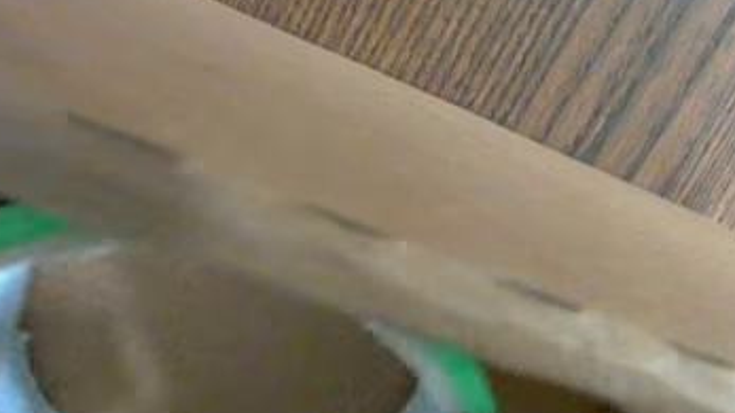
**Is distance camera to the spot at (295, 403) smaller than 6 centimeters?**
no

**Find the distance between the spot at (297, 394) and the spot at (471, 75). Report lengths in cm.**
approximately 7.5 centimeters

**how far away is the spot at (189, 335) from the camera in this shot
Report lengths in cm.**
approximately 14.3 centimeters

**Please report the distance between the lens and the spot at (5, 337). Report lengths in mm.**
approximately 138 millimeters

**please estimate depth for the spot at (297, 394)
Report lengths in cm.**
approximately 14.7 centimeters

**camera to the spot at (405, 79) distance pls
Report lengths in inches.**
approximately 5.1 inches

